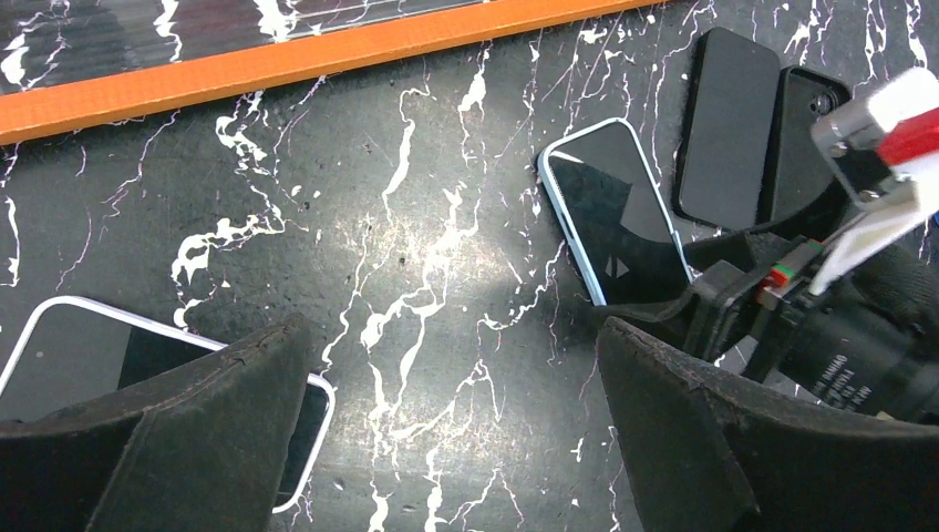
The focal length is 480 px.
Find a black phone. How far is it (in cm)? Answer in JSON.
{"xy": [734, 77], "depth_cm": 36.2}
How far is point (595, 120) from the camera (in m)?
0.332
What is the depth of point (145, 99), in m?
0.234
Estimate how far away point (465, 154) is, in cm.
30.4
